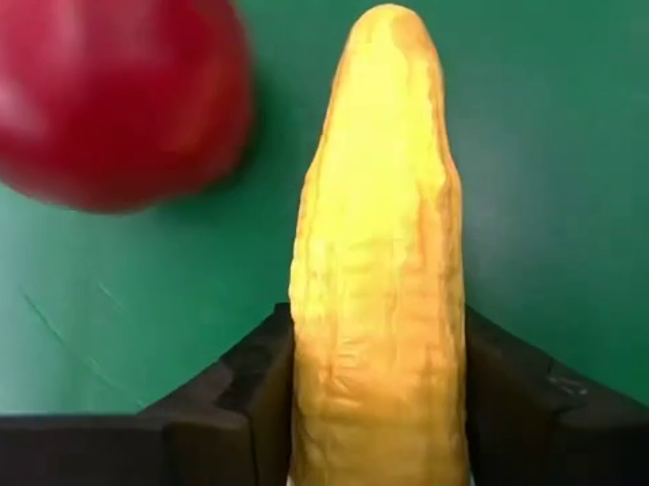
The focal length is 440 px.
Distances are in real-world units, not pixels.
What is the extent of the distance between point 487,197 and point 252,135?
65 millimetres

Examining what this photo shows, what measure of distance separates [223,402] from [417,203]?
4.9 cm

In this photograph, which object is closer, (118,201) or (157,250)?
(118,201)

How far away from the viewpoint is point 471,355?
8.3cm

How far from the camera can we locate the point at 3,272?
13.4cm

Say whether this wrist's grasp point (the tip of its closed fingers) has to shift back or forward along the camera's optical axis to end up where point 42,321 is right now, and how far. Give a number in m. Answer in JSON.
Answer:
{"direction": "forward", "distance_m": 0.020}

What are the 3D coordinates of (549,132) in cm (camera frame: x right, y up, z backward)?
(5.6, 2.8, -10.8)

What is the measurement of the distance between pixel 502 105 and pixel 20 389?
0.155 metres

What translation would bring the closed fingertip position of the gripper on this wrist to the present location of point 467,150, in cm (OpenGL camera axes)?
(2.4, 4.4, -0.2)

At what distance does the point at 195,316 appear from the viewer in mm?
120

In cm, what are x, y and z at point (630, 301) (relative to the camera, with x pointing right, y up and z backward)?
(7.2, -1.4, -10.1)

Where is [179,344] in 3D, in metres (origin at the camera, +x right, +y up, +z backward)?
(-0.040, -0.028, -0.120)

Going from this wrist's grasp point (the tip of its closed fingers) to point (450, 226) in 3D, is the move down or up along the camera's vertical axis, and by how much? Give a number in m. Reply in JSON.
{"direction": "up", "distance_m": 0.023}

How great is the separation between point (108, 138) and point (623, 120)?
11.7cm

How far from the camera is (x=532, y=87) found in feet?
0.361

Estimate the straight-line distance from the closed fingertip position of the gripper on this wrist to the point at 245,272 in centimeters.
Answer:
3.7

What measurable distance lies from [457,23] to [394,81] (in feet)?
0.136

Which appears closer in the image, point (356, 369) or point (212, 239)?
point (356, 369)

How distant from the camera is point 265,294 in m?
0.117

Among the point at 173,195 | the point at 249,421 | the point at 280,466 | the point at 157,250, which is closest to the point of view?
the point at 249,421

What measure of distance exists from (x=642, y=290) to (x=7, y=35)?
0.455 ft

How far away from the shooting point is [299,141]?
0.120 metres

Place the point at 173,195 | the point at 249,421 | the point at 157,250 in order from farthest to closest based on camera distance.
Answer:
1. the point at 157,250
2. the point at 173,195
3. the point at 249,421

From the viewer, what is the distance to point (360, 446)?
0.251 ft

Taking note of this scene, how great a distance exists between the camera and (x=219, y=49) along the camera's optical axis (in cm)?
9.4

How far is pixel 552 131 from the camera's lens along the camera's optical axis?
10.8cm

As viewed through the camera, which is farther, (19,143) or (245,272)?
(245,272)
